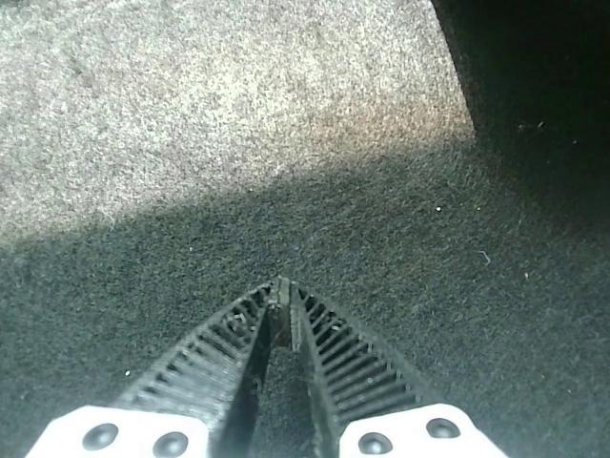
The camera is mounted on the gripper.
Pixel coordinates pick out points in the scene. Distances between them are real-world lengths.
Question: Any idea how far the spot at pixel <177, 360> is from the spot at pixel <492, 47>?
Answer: 14 centimeters

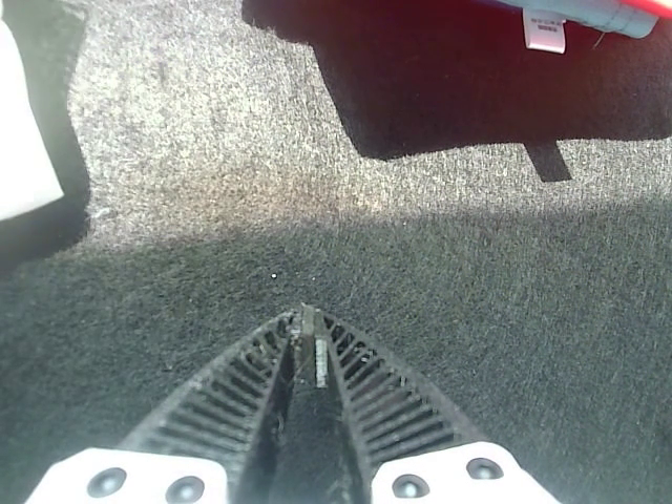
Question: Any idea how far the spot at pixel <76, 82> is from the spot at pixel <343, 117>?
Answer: 9 centimeters

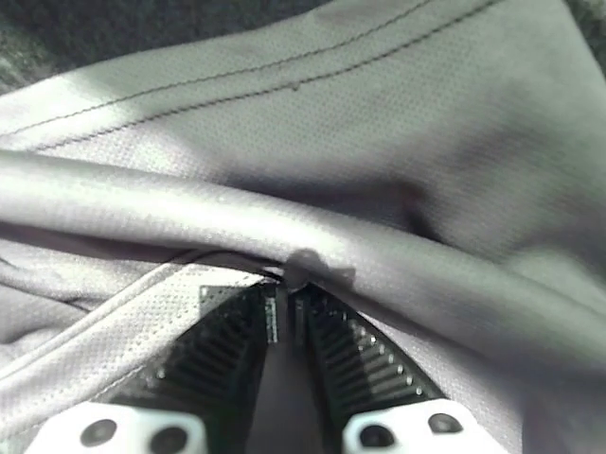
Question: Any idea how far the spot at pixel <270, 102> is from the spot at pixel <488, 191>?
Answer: 6 centimeters

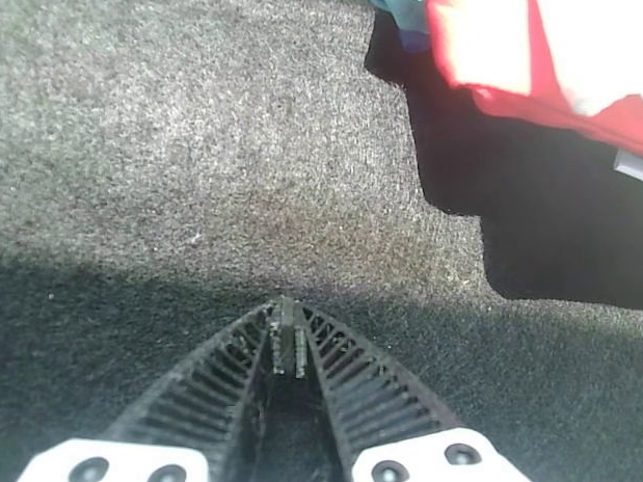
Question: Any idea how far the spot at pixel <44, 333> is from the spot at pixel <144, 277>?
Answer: 3 centimeters

